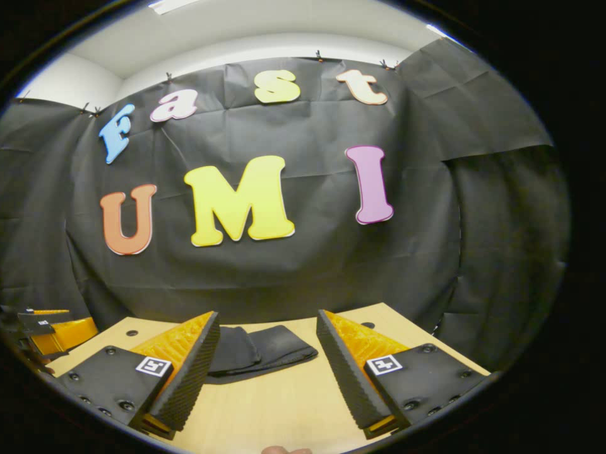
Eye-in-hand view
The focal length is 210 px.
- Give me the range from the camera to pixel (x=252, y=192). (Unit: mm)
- approximately 673 mm
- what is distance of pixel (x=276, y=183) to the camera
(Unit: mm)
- approximately 682 mm
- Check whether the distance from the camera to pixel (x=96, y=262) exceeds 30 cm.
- yes
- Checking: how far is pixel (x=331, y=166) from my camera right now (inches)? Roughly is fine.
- approximately 28 in
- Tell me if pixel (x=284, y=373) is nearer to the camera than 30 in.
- yes
